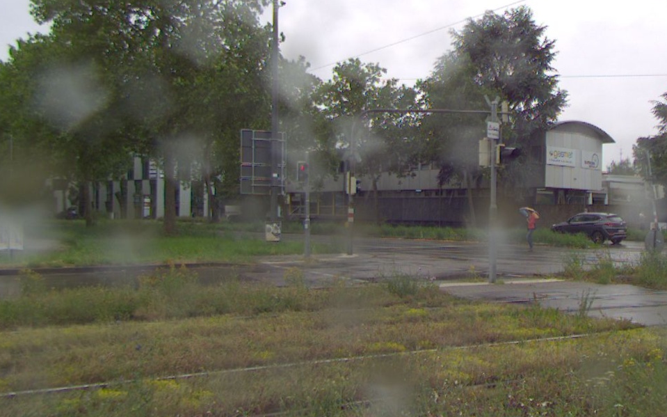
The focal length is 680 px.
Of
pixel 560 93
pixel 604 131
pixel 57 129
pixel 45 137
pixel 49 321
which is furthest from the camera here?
pixel 604 131

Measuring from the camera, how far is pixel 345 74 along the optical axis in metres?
56.4

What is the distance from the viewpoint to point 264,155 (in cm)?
2965

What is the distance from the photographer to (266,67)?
33633mm

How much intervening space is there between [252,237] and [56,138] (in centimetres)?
1215

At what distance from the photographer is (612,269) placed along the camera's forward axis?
48.5 ft

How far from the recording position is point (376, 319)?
8.55 meters

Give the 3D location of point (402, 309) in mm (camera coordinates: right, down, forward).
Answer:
(984, 1364, 9624)

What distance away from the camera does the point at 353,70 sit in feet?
186

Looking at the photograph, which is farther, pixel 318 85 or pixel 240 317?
pixel 318 85

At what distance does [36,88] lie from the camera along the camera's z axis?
33.7 metres

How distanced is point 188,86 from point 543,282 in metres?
28.2

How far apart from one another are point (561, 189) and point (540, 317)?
184 ft

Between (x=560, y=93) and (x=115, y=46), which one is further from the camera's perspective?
(x=560, y=93)

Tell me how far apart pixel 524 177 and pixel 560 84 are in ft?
30.4

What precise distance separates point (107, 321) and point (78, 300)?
1228 mm

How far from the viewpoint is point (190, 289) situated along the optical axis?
10.5 m

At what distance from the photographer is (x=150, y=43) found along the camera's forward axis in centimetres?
3771

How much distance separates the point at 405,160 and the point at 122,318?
162 feet

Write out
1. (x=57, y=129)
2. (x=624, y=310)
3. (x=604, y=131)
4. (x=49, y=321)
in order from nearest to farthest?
(x=49, y=321) → (x=624, y=310) → (x=57, y=129) → (x=604, y=131)

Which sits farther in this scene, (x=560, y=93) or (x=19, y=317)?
(x=560, y=93)

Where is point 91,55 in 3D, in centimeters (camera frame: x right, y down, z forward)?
(-1111, -684, 3318)

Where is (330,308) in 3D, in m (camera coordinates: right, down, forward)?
(-0.03, 1.36, 9.81)
